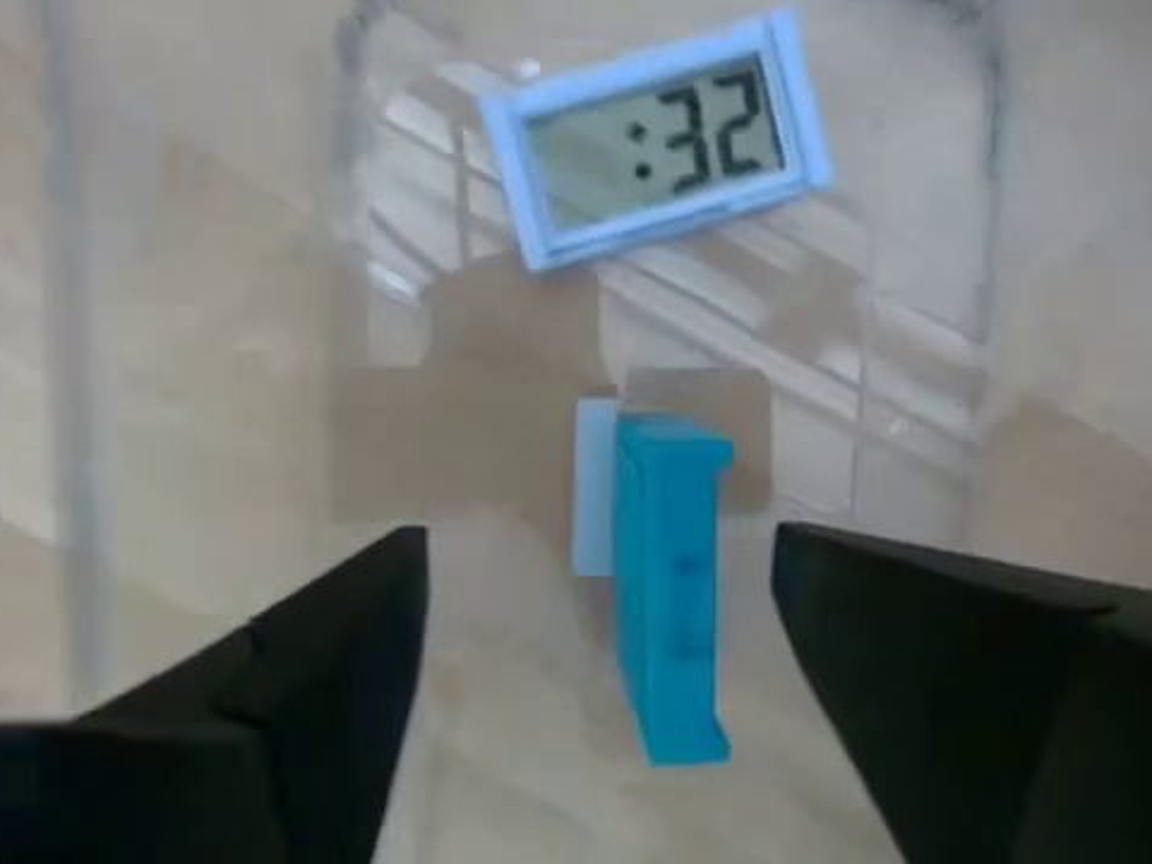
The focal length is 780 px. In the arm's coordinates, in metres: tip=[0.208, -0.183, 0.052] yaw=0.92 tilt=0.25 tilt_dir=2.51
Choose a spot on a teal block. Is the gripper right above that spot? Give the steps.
Teal block: at (668, 584)
Where the gripper would land: (586, 476)
Offset right in the picture ≈ 0.013 m
Offset up in the picture ≈ -0.013 m
Picture right, in the arm's axes = (cos(yaw), sin(yaw)) = (cos(0.92), sin(0.92)) = (0.606, 0.796)
Picture up, in the arm's axes = (-sin(yaw), cos(yaw)) = (-0.796, 0.606)
Move = offset right × picture right + offset up × picture up = 0.013 × (0.606, 0.796) + (-0.013) × (-0.796, 0.606) = (0.018, 0.002) m
New position = tip + move = (0.208, -0.183) + (0.018, 0.002) = (0.226, -0.181) m
Length of the move = √(0.018² + 0.002²) = 0.018 m
Lined up (within 0.02 m)? 0.018 < 0.02, so yes
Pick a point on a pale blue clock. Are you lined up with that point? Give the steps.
Pale blue clock: at (666, 138)
Where the gripper would land: (586, 476)
Offset right in the picture ≈ 0.015 m
Offset up in the picture ≈ 0.072 m
Picture right, in the arm's axes = (cos(yaw), sin(yaw)) = (cos(0.92), sin(0.92)) = (0.606, 0.796)
Picture up, in the arm's axes = (-sin(yaw), cos(yaw)) = (-0.796, 0.606)
Move = offset right × picture right + offset up × picture up = 0.015 × (0.606, 0.796) + 0.072 × (-0.796, 0.606) = (-0.048, 0.056) m
New position = tip + move = (0.208, -0.183) + (-0.048, 0.056) = (0.160, -0.127) m
Length of the move = √((-0.048)² + 0.056²) = 0.074 m
Lined up (within 0.02 m)? 0.074 ≥ 0.02, so no
